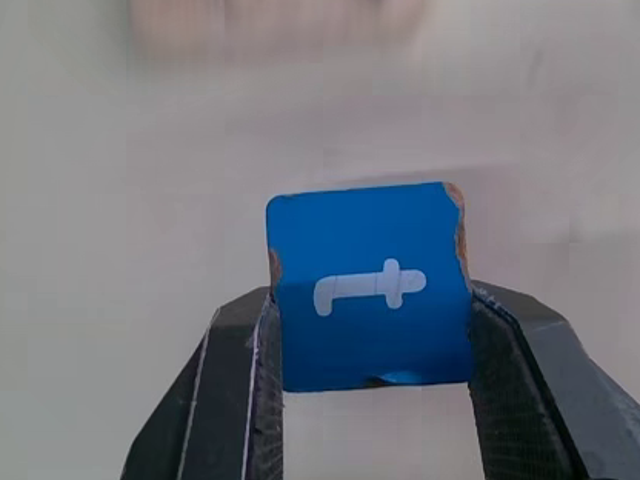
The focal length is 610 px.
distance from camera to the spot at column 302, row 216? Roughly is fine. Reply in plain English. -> The spot at column 302, row 216 has a depth from the camera of 4in.
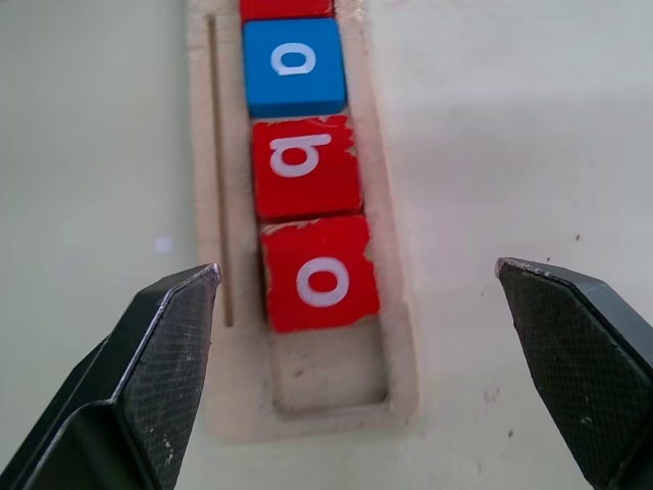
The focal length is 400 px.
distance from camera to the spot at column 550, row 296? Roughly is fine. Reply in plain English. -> The spot at column 550, row 296 has a depth from the camera of 3in.
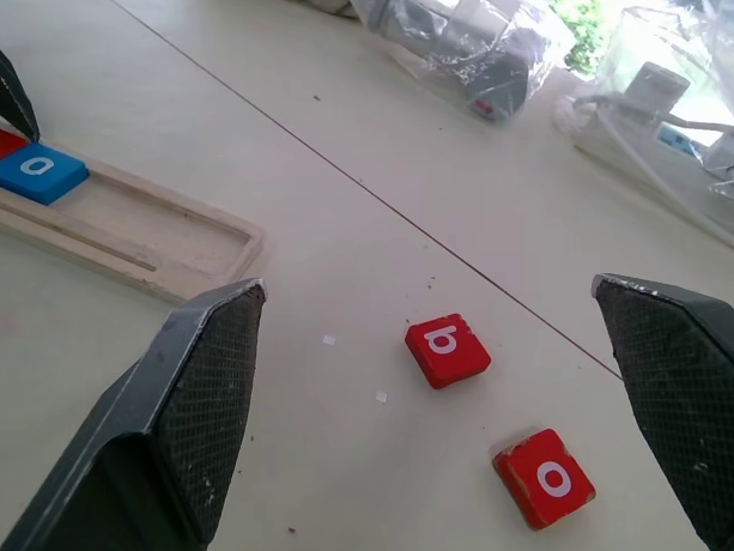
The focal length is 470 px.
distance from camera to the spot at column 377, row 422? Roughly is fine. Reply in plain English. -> The spot at column 377, row 422 has a depth from the camera of 7in.
